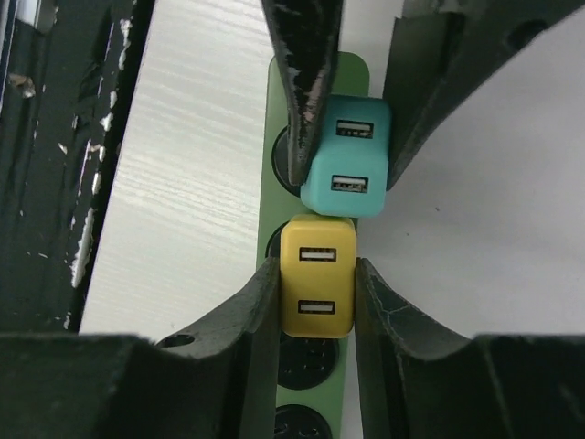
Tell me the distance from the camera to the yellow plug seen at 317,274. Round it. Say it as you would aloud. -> thirteen centimetres
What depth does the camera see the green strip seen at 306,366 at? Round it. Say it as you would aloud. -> nineteen centimetres
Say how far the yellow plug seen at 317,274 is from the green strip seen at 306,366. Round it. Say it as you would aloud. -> seven centimetres
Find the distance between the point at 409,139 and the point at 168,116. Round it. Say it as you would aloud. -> fourteen centimetres
